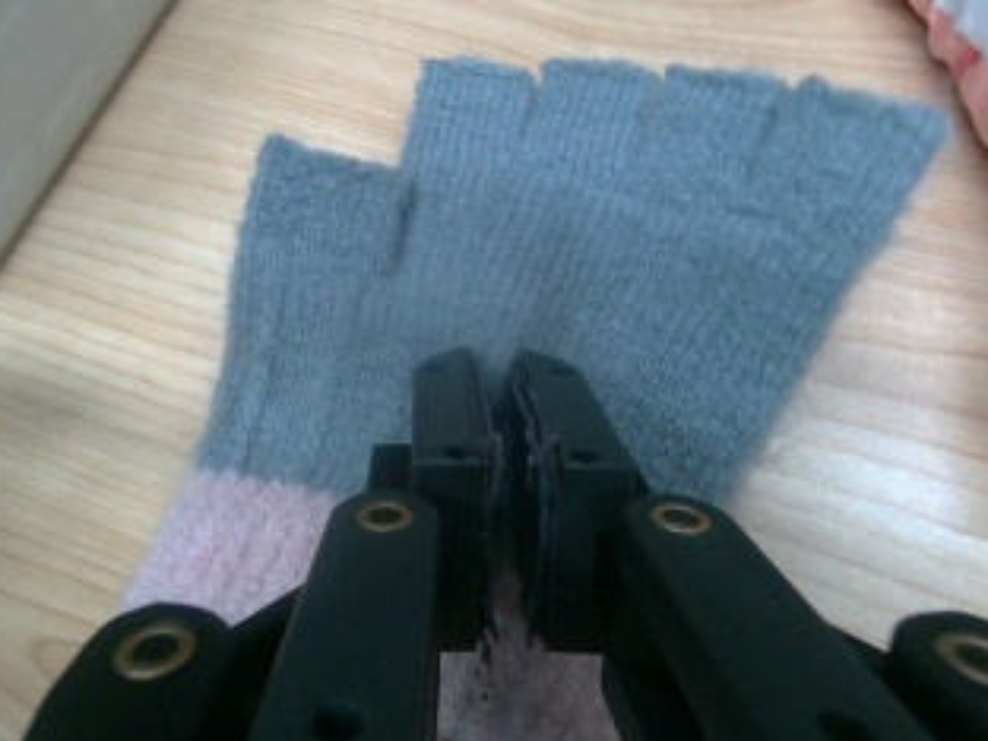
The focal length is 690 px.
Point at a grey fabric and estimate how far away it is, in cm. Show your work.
Pixel: (628, 220)
Opposite edges: (235, 273), (850, 283)
Size in the image = sqrt((850 - 235)**2 + (283 - 273)**2) = 615 px
True size ~ 9.6 cm
Distance from the camera = focal length * true size / size in the image = 690 * 9.6 / 615 = 10.8 cm
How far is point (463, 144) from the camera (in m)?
0.114
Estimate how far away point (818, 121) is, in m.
0.100
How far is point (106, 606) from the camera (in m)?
0.149
